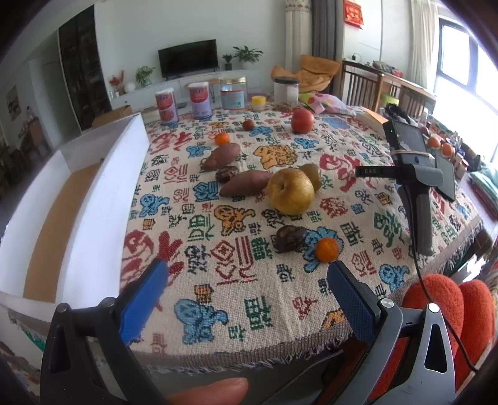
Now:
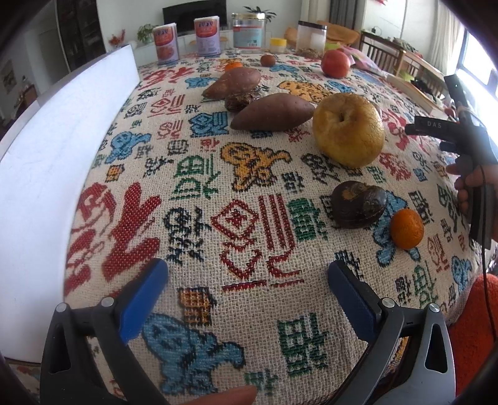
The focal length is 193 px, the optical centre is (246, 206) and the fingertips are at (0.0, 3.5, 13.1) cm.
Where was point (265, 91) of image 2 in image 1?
[244, 159]
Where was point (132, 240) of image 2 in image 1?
[167, 263]
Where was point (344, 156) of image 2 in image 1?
[285, 210]
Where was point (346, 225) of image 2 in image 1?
[283, 250]
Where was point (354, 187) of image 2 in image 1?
[287, 229]
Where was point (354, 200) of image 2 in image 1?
[284, 237]
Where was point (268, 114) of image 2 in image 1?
[240, 187]
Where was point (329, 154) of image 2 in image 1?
[278, 209]
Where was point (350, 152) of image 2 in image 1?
[287, 208]
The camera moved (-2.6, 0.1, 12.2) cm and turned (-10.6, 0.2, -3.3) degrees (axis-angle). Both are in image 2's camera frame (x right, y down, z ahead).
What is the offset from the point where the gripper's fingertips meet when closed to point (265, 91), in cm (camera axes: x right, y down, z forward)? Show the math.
Same point in image 1: (244, 159)
Lens distortion: too large to triangulate
Estimated depth ≈ 24.1 cm
Right of the camera ≈ 2.7 cm
Down from the camera ≈ -16.6 cm
From the fingertips = (right, down, depth) − fingertips = (2.7, -16.6, 24.1) − (0.0, 3.5, 13.1) = (2.7, -20.1, 11.0) cm
Between the fingers? no
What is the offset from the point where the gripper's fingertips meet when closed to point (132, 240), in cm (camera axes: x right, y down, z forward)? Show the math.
Same point in image 1: (167, 263)
Lens distortion: too large to triangulate
Estimated depth ≈ 12.0 cm
Right of the camera ≈ -8.3 cm
Down from the camera ≈ 2.5 cm
From the fingertips = (right, down, depth) − fingertips = (-8.3, 2.5, 12.0) − (0.0, 3.5, 13.1) = (-8.3, -1.0, -1.1) cm
Between the fingers? no
